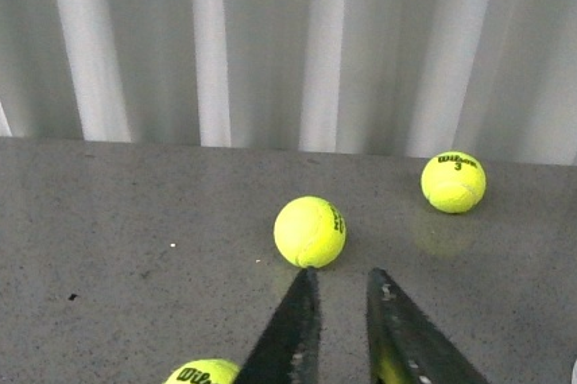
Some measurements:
Measured from the fingertips, the yellow ball @ 309,232 is 0.38 m away.
